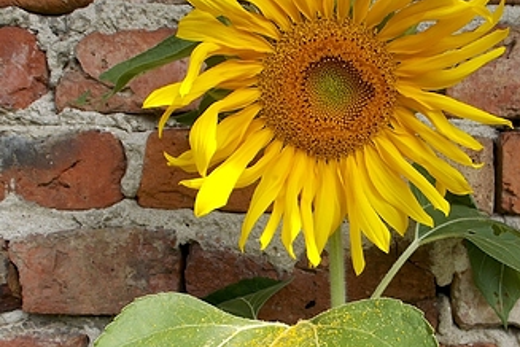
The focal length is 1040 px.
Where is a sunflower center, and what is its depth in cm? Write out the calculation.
Position in the image: (328, 88)
Opposite edges: (293, 144), (364, 27)
Apparent span = sqrt((364 - 293)**2 + (144 - 27)**2) = 137 px
Real span ~ 8.6 cm
Distance from the camera = focal length * real span / apparent span = 1040 * 8.6 / 137 = 65.3 cm
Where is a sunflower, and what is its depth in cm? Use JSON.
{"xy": [329, 88], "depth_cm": 65.8}
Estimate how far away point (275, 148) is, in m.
0.669
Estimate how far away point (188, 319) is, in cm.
60.9
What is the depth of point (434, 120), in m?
0.648
